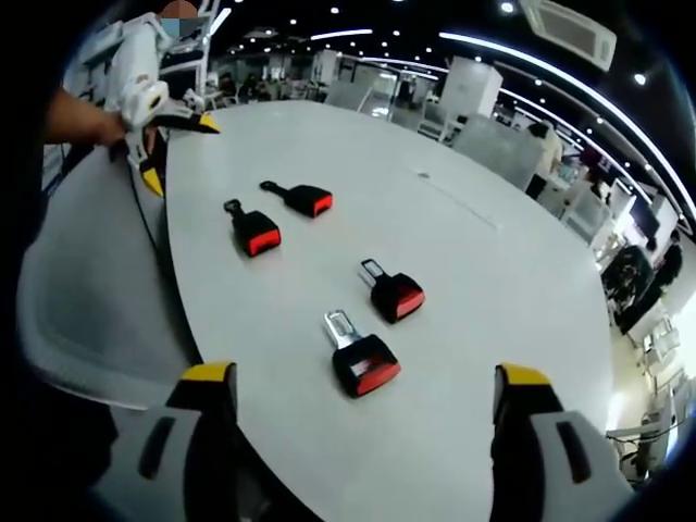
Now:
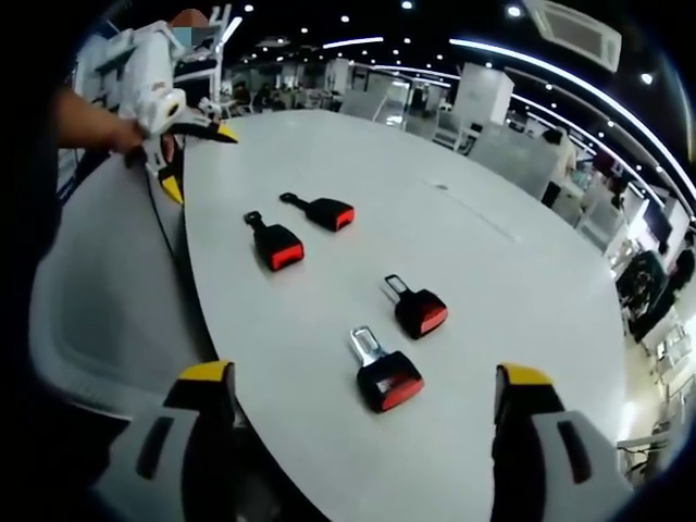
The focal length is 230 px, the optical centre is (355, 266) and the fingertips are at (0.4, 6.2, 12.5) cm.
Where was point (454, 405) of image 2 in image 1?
[433, 390]
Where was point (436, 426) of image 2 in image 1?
[415, 412]
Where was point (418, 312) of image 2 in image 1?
[394, 296]
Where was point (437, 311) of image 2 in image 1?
[413, 295]
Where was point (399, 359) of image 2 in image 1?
[374, 342]
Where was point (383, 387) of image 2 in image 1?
[358, 370]
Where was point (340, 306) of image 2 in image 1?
[316, 290]
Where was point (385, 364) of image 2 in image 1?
[360, 348]
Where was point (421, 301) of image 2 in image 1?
[397, 285]
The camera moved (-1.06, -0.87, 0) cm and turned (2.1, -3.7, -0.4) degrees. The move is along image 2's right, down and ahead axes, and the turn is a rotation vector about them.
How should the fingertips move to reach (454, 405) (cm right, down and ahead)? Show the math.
In image 1: (433, 390)
Lens distortion: too large to triangulate
Depth by eye ~ 18.9 cm
Right of the camera ~ 10.1 cm
Down from the camera ~ 14.2 cm
From the fingertips = (right, down, depth) - fingertips = (10.1, 14.2, 18.9) - (0.4, 6.2, 12.5) = (9.7, 8.0, 6.4) cm
Between the fingers? no
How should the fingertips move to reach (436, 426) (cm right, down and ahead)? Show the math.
In image 1: (415, 412)
Lens distortion: too large to triangulate
Depth by eye ~ 17.2 cm
Right of the camera ~ 7.8 cm
Down from the camera ~ 15.4 cm
From the fingertips = (right, down, depth) - fingertips = (7.8, 15.4, 17.2) - (0.4, 6.2, 12.5) = (7.4, 9.2, 4.7) cm
Between the fingers? no
